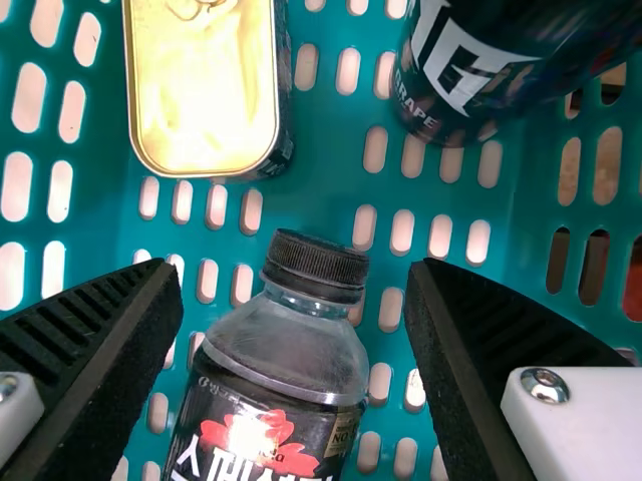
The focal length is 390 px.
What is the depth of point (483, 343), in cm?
8.4
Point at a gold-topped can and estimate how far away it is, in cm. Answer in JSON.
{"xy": [206, 85], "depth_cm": 14.0}
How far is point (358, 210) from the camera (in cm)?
18.8
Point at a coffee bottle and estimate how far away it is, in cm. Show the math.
Location: (271, 401)
Endpoints: (199, 348), (366, 394)
Apparent size = sqrt((366 - 199)^2 + (394 - 348)^2) = 173 px
Physical size: about 6.0 cm
Distance = focal length * physical size / apparent size = 390 * 6.0 / 173 = 13.5 cm
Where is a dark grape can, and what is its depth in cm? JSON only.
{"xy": [482, 65], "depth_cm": 9.2}
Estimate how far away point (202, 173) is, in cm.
14.0
